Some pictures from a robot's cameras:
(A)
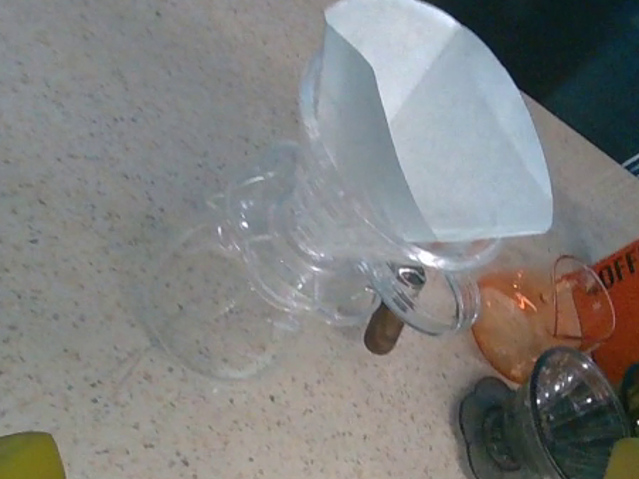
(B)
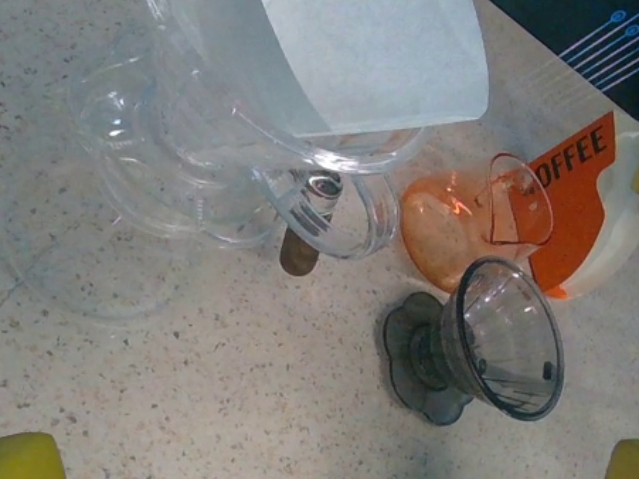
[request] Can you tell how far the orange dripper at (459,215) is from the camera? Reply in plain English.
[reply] 493 mm from the camera.
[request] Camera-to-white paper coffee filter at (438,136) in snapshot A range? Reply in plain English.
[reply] Depth: 234 mm.
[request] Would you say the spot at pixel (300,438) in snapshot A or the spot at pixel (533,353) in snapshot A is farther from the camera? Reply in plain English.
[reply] The spot at pixel (533,353) in snapshot A lies farther out.
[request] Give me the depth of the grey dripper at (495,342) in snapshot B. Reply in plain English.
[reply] It's roughly 393 mm from the lens.
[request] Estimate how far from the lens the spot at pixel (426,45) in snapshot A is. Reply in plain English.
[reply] I'd estimate 229 mm.
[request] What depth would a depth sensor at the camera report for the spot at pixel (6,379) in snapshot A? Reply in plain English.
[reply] Close to 271 mm.
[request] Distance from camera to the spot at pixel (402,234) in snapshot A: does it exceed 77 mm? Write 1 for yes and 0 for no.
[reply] 1
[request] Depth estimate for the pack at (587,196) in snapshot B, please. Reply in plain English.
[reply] Estimated at 488 mm.
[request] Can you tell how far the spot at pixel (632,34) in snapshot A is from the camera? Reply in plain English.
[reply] Depth: 660 mm.
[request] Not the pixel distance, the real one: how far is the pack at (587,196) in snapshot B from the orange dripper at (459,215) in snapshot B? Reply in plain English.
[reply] About 115 mm, straight-line.
